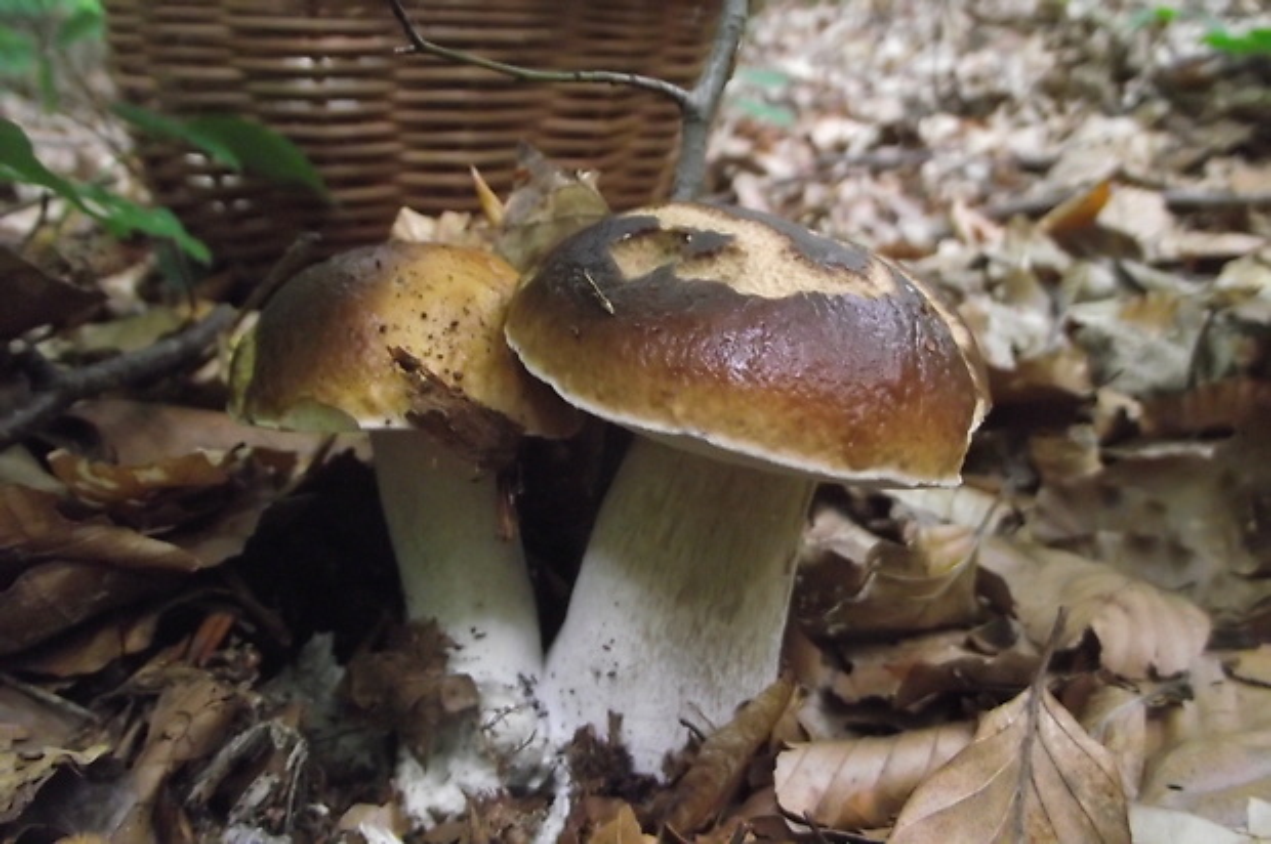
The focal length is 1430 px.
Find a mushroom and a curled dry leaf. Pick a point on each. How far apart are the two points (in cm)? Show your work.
Mushroom: at (427, 463), depth: about 31.3 cm
Curled dry leaf: at (1099, 609), depth: about 33.9 cm
Offset in the image plane: about 15.9 cm
Depth offset = 33.9 - 31.3 = 2.6 cm
Distance = sqrt(offset in the image plane^2 + depth offset^2) = sqrt(15.9^2 + 2.6^2) = 16.1 cm
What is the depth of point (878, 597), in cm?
34.5
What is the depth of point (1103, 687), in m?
0.320
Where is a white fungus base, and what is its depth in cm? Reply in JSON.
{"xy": [470, 617], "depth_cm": 32.2}
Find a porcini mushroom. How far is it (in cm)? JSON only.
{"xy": [726, 441], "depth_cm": 25.9}
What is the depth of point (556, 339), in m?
0.274
